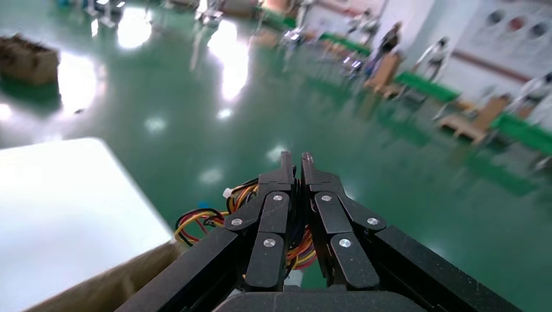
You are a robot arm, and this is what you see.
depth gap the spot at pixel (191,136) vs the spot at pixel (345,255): 8 feet.
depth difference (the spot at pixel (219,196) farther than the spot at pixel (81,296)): 5 feet.
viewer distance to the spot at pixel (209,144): 8 feet.
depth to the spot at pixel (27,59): 8 feet.
